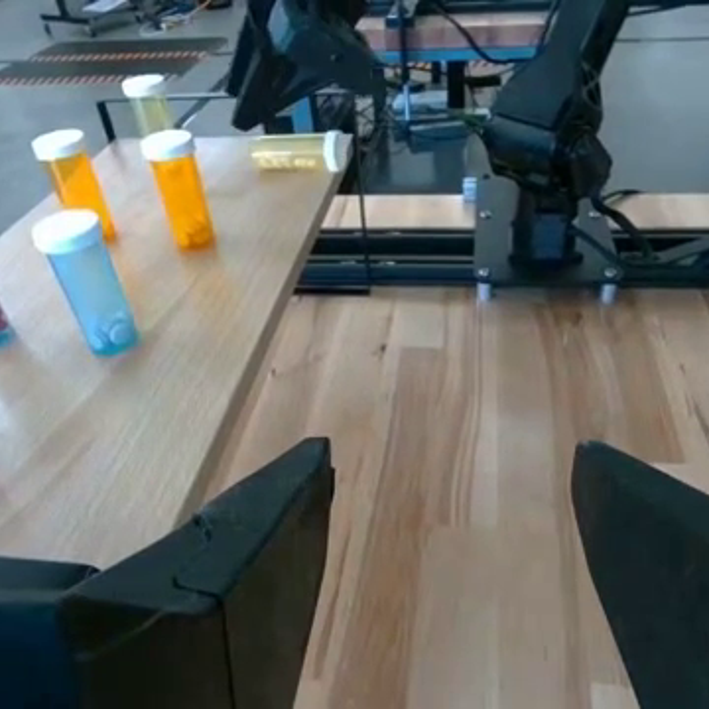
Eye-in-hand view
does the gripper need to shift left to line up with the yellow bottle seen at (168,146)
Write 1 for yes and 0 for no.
1
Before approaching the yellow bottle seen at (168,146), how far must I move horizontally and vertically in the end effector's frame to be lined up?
Left: 134 mm, up: 47 mm.
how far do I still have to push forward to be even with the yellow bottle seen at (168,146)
Approx. 250 mm.
